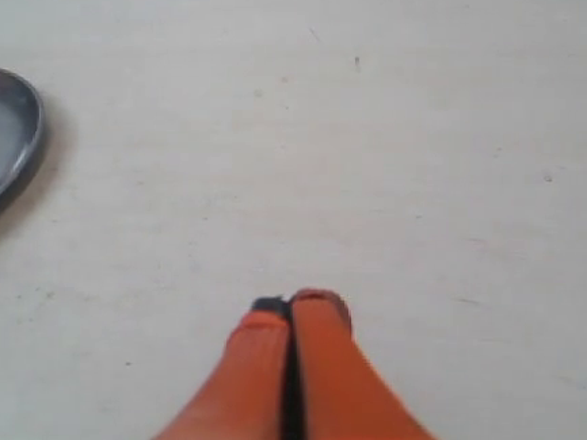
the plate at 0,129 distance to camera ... 0.488 m.
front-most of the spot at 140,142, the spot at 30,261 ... The spot at 30,261.
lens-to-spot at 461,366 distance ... 0.305 m.
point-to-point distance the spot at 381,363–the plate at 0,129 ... 0.336 m.
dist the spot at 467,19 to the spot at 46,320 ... 0.392 m.
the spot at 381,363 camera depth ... 0.311 m.
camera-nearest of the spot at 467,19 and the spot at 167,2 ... The spot at 467,19.
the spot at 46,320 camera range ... 0.355 m.
